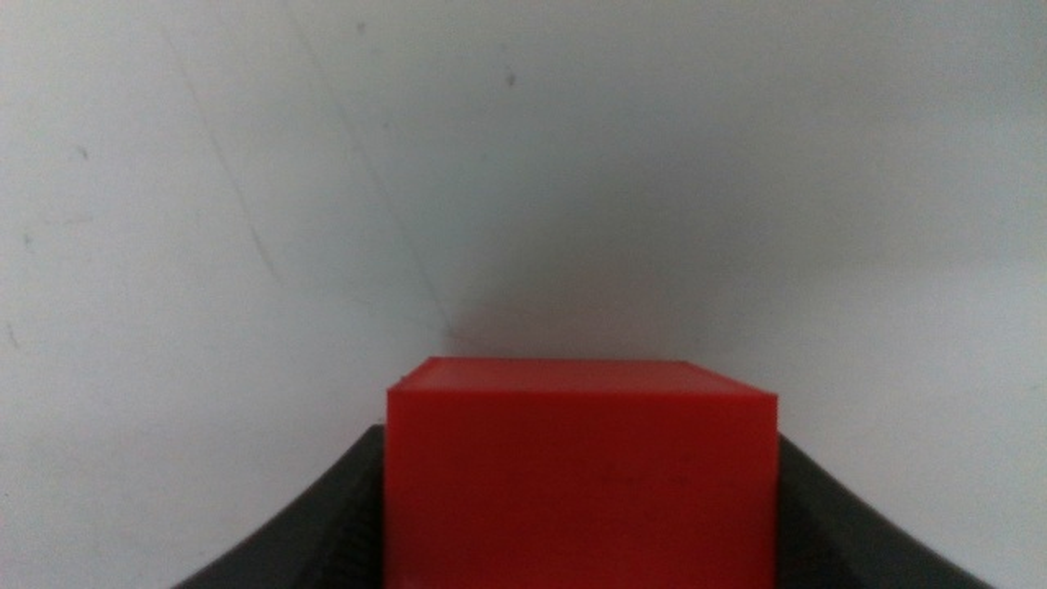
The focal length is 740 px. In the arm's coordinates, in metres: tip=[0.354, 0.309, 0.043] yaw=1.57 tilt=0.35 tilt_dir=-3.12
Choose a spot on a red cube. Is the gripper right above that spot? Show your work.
Red cube: at (576, 476)
Spot straight below the gripper: (565, 490)
Offset right in the picture: about 0.001 m
Offset up in the picture: about 0.006 m
Picture right, in the arm's axes = (cos(yaw), sin(yaw)) = (cos(1.57), sin(1.57)) = (0.001, 1.000)
Picture up, in the arm's axes = (-sin(yaw), cos(yaw)) = (-1.000, 0.001)
Move = offset right * picture right + offset up * picture up = 0.001 * (0.001, 1.000) + 0.006 * (-1.000, 0.001) = (-0.006, 0.001) m
Target = tip + move = (0.354, 0.309) + (-0.006, 0.001) = (0.348, 0.310) m
Distance to move = sqrt((-0.006)^2 + 0.001^2) = 0.006 m
Lined up (within 0.02 m)? 0.006 < 0.02, so yes
